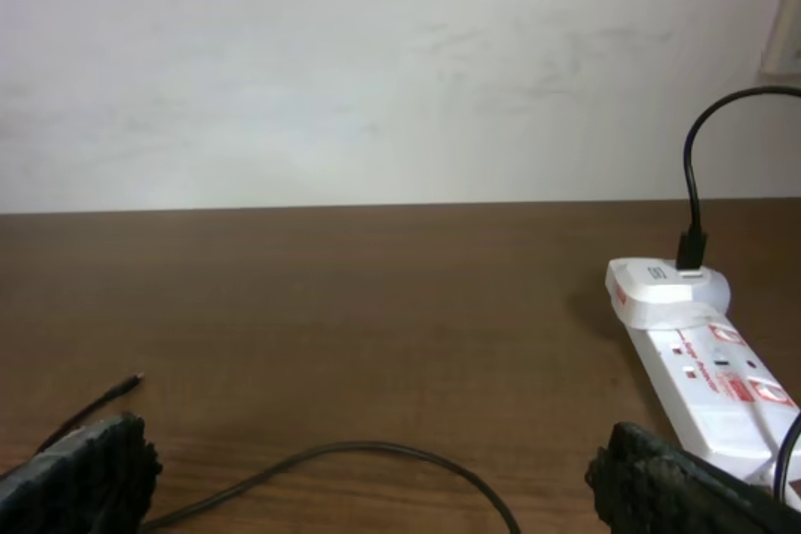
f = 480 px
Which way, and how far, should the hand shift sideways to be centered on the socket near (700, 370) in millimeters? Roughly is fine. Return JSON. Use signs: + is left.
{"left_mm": -203}
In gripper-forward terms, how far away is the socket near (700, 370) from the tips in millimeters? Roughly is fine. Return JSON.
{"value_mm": 178}
